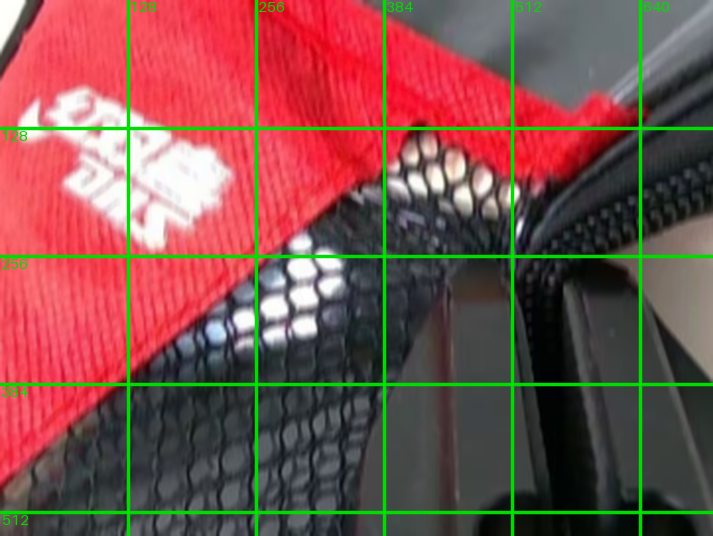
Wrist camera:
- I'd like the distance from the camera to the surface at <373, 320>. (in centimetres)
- 10.1 centimeters
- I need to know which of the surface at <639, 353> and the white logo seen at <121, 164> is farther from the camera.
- The white logo seen at <121, 164>
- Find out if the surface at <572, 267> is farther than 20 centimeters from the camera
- No
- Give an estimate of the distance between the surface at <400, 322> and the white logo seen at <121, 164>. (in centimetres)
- 4.8 centimeters
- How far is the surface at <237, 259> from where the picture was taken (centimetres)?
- 10.7 centimeters
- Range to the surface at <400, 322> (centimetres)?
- 10.0 centimeters
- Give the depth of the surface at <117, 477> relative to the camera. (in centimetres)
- 10.4 centimeters
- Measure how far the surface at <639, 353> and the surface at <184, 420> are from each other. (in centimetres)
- 6.1 centimeters
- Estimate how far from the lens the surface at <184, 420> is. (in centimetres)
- 10.5 centimeters
